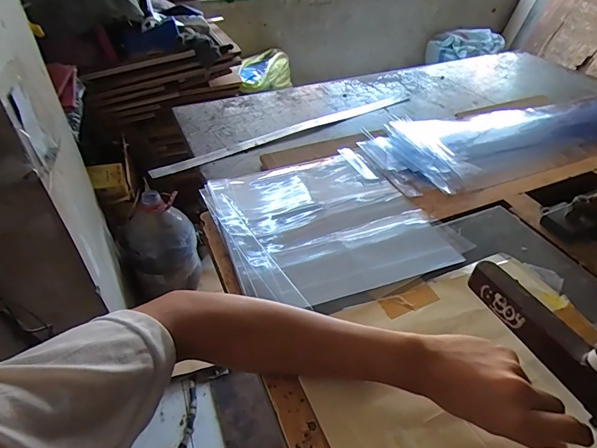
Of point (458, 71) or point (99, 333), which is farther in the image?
point (458, 71)

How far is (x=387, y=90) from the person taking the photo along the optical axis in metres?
0.963

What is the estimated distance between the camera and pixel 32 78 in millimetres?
792

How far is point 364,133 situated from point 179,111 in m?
0.402

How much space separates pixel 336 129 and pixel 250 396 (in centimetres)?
87.2

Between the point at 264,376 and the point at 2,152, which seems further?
the point at 2,152

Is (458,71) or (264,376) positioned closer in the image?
(264,376)

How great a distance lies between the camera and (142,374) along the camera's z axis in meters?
0.324

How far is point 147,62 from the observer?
4.384ft

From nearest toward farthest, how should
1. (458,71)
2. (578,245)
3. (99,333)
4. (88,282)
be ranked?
(99,333)
(578,245)
(88,282)
(458,71)

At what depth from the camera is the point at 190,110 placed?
85.0 cm

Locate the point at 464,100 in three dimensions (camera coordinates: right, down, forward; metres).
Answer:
(0.389, -0.289, 0.908)

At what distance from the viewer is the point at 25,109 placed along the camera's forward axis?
2.182 ft

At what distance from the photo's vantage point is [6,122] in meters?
0.626

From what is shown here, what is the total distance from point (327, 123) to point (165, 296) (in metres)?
0.541

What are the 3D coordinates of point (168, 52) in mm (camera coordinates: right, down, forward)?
(-453, -599, 1356)

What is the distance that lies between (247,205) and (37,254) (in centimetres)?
49.2

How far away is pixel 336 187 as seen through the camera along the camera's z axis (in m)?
0.629

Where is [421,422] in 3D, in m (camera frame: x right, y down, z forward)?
(0.111, 0.180, 0.351)

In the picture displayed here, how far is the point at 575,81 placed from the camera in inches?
40.66

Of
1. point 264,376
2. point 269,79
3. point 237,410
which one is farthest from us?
point 269,79

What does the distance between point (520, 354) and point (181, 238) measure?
1.144 metres

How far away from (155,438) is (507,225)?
1.104 meters
